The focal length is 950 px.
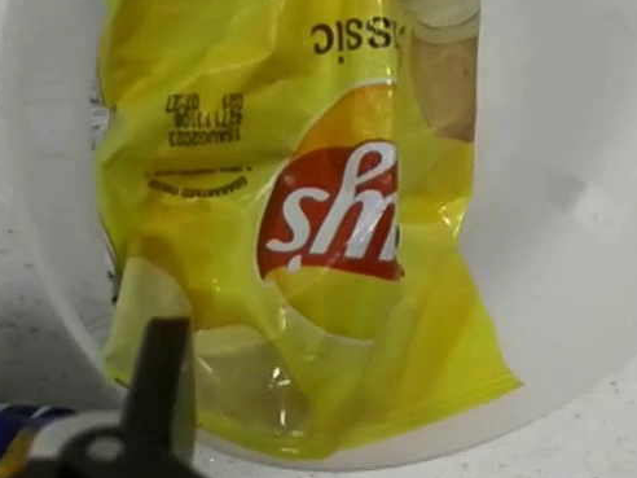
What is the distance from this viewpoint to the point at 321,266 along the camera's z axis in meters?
0.221

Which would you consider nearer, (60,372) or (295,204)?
(295,204)

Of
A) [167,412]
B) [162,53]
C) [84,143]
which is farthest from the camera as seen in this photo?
[84,143]

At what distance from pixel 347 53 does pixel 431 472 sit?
0.722ft

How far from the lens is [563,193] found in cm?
34.4

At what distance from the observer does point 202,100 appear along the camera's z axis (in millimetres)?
218

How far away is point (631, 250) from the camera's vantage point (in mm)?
352

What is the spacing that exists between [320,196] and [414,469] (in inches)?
7.61

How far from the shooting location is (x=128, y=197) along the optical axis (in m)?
0.221

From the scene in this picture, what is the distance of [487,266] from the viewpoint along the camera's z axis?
342mm

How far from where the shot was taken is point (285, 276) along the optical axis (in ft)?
0.723

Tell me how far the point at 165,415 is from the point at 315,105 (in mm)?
110

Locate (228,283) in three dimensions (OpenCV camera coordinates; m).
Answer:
(-0.021, 0.010, 0.220)

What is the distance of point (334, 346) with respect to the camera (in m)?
0.222

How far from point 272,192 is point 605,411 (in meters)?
0.247

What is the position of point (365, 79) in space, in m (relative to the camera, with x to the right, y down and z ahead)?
(0.011, -0.036, 0.218)

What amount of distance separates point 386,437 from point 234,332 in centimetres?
5.1

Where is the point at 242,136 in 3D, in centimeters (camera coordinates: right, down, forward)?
(-1.8, -2.4, 22.1)

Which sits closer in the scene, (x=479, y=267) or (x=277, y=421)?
(x=277, y=421)

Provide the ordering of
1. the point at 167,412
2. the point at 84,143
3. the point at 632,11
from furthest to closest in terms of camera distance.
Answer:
the point at 632,11 → the point at 84,143 → the point at 167,412

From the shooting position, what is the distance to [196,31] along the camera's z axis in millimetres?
216

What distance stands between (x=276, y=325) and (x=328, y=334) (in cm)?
1.2

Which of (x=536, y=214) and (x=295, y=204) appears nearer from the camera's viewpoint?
(x=295, y=204)
